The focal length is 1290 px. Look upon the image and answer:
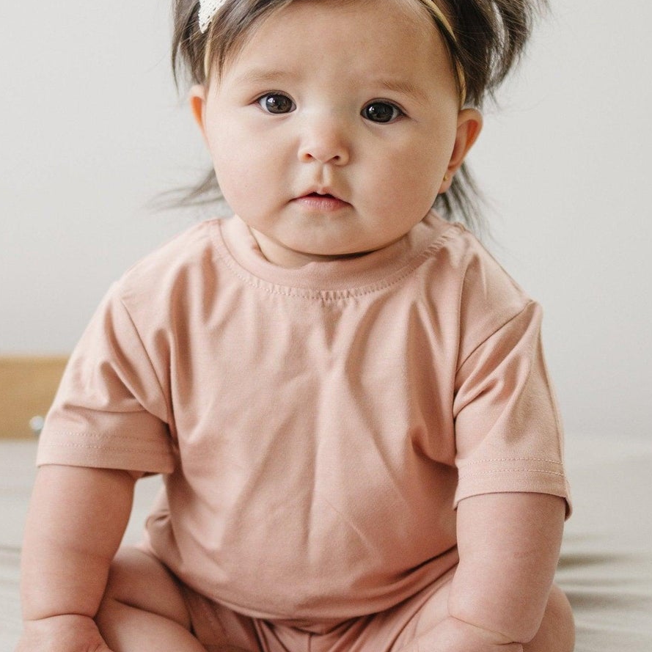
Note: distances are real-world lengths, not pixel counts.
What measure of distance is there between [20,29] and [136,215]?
0.27 metres

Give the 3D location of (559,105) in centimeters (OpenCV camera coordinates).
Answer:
(30, -28, 165)

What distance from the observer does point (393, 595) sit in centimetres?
85

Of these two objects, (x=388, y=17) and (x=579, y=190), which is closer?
(x=388, y=17)

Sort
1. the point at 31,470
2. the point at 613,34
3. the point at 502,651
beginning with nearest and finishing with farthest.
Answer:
1. the point at 502,651
2. the point at 31,470
3. the point at 613,34

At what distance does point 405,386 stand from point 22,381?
2.61 ft

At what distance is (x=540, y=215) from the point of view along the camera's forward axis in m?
1.68

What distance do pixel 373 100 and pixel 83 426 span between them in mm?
282

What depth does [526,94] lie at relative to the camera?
1.63 m

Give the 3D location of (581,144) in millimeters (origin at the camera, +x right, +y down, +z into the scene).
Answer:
(326, -232, 1659)

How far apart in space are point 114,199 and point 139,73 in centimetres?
16

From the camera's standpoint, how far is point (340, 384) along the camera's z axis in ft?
2.69

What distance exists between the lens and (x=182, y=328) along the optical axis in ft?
2.80

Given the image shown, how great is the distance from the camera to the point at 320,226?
800mm

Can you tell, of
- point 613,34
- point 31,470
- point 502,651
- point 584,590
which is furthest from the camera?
point 613,34

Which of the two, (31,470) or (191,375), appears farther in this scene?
(31,470)

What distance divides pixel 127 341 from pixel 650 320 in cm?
104

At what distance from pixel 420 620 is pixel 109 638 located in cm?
20

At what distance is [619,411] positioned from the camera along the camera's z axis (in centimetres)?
175

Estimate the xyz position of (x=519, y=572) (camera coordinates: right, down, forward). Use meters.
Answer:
(0.11, 0.15, 0.77)

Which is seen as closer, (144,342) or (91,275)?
(144,342)

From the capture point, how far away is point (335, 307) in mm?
836

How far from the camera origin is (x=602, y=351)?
1733 mm
